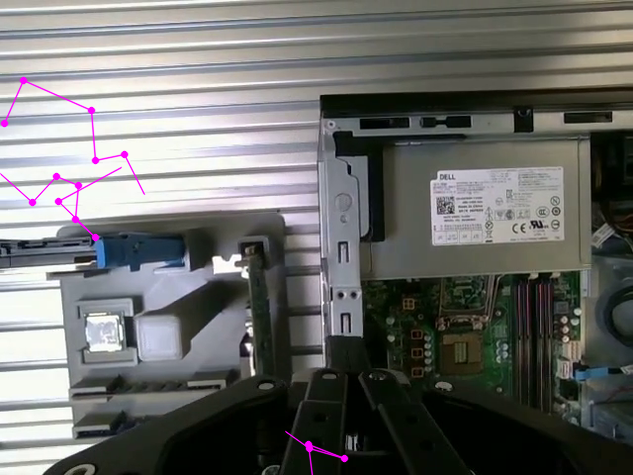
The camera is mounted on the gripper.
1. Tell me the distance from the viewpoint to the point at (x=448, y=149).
The camera is 0.222 metres from the point at (x=448, y=149).
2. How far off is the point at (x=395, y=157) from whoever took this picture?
0.221 metres or so.
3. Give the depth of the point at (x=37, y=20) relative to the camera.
Depth: 0.367 metres.
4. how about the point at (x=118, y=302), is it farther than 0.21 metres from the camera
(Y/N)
Y.
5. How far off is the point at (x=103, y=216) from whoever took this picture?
0.376 metres.
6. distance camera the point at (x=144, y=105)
0.372 metres, roughly.
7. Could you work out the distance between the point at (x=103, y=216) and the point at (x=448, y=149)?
0.323 metres or so.
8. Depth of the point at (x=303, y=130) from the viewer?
I'd estimate 0.374 metres.
